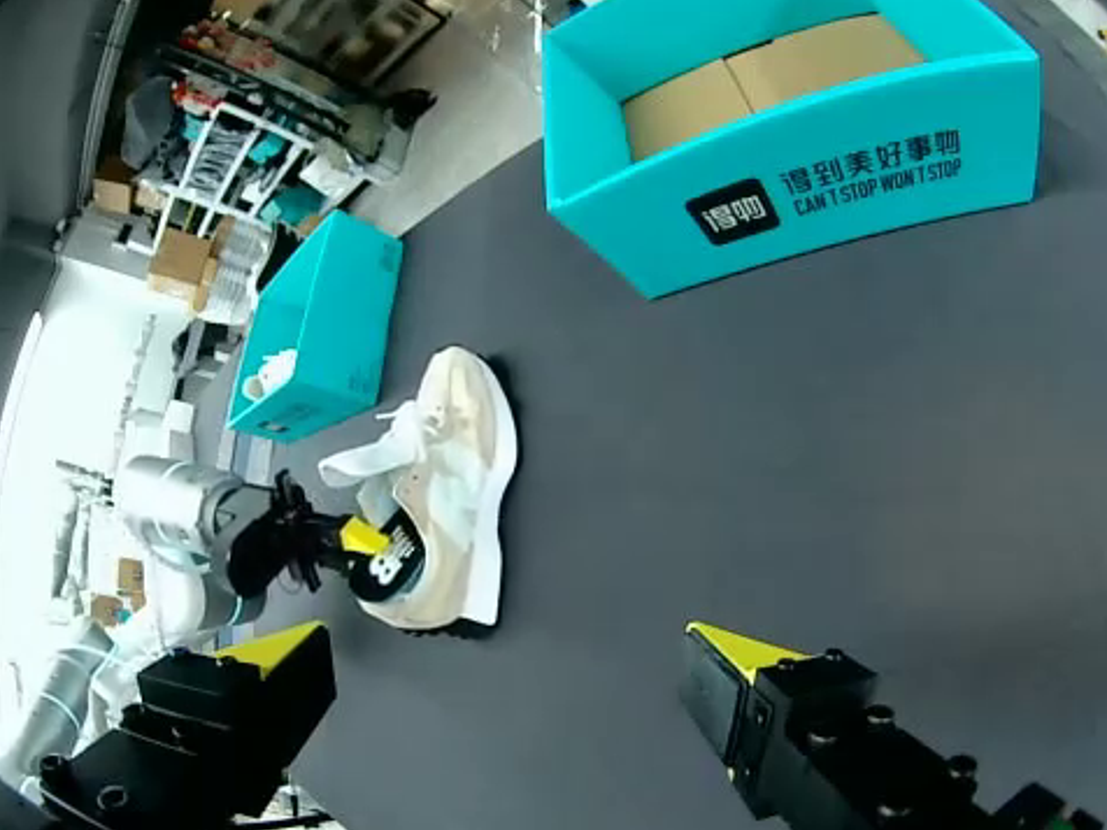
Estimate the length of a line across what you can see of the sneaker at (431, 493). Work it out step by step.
Real size ≈ 21.0 cm
Edges: (404, 405), (470, 618)
Size in pixels = √((470 - 404)² + (618 - 405)²) = 223 px
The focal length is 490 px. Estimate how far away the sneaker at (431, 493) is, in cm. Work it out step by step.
Depth = focal length · real size / size in pixels = 490 · 21.0 / 223 = 46.1 cm
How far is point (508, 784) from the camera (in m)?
0.389
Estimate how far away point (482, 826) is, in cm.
39.5
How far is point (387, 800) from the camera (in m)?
0.504
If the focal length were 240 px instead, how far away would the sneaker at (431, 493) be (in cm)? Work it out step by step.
Depth = focal length · real size / size in pixels = 240 · 21.0 / 223 = 22.6 cm
